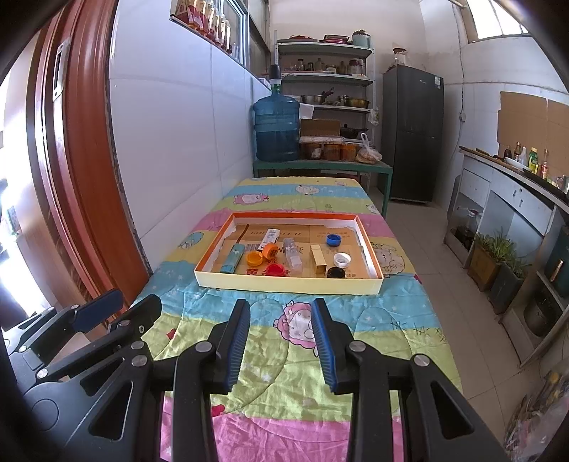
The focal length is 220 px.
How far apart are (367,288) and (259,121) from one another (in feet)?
3.64

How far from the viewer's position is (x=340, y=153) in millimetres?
1163

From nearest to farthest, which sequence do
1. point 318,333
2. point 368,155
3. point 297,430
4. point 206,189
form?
point 318,333 → point 297,430 → point 206,189 → point 368,155

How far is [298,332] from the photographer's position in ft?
0.89

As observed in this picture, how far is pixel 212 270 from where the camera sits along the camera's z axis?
382mm

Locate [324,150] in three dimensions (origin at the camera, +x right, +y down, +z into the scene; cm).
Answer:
(24.7, -57.1, 116.3)

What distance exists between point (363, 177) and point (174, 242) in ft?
7.40

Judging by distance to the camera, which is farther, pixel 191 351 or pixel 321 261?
pixel 321 261

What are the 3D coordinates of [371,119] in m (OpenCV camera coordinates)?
(0.884, -1.291, 1.768)

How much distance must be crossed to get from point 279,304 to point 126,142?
37.3cm

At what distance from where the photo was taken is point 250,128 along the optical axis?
3.471 feet

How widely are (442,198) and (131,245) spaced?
257.5cm

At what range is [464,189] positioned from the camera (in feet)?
3.53

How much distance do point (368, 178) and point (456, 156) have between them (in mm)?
1059

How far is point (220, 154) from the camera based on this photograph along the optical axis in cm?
69.4

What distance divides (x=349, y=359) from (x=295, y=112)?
1.26 meters

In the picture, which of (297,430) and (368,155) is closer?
(297,430)

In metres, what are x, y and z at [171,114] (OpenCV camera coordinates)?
(-0.250, -0.303, 0.379)

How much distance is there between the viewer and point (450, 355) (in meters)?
0.20

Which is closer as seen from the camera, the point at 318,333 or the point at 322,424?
the point at 318,333

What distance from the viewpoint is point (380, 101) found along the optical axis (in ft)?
5.64

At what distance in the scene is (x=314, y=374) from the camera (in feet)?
0.72

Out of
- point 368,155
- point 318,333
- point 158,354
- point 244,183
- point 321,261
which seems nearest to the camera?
point 318,333
